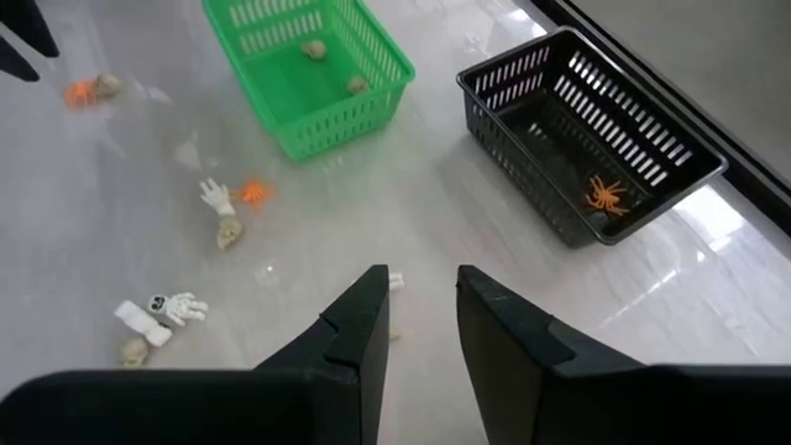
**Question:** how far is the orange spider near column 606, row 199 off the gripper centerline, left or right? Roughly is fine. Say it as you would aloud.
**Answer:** one hundred forty-nine millimetres right

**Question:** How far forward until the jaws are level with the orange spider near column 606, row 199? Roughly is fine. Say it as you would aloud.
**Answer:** one hundred ninety millimetres

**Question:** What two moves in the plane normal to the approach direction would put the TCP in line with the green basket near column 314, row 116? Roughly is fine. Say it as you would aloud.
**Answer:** sixty-three millimetres left, twenty-six millimetres up

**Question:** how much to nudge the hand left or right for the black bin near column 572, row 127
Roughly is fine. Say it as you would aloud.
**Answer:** one hundred thirty-nine millimetres right

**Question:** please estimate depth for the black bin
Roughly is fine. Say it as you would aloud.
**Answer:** three hundred thirty-three millimetres

